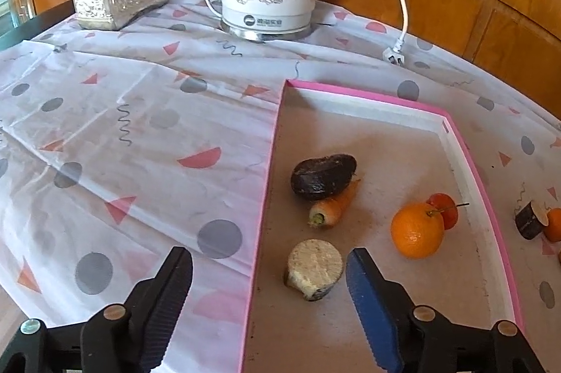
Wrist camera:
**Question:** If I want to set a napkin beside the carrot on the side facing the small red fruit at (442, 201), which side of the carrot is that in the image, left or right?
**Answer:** right

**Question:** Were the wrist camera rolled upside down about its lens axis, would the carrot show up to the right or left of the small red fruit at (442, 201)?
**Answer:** right

